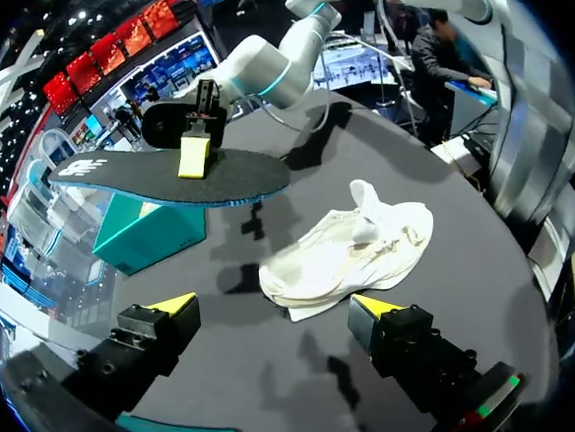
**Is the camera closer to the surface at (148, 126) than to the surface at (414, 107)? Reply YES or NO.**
YES

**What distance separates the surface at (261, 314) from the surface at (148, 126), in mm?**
325mm

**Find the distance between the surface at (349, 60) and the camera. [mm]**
1819mm

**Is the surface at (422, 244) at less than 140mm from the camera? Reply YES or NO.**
NO

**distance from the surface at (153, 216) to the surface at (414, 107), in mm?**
1868mm

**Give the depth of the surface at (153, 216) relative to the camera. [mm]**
355mm

